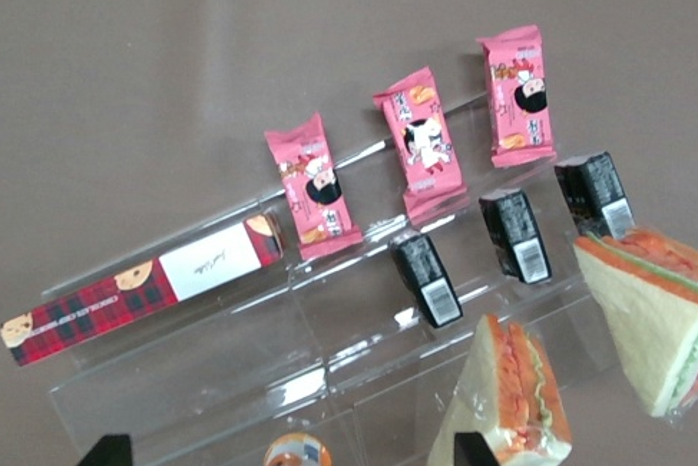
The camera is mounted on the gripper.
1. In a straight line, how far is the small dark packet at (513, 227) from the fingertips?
roughly 30.9 centimetres
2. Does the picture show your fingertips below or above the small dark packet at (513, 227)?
below
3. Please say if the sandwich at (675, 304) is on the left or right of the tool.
right
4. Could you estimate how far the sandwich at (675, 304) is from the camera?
roughly 32.9 centimetres
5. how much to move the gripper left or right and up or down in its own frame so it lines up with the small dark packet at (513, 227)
right 14.5 centimetres, then up 3.5 centimetres
